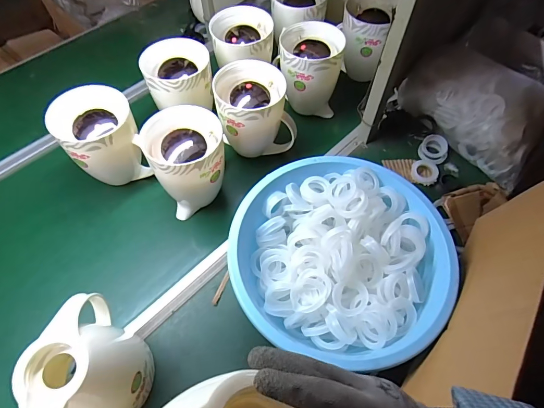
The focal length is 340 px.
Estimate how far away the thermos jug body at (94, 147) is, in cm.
72.8
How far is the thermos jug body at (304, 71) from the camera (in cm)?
85.8
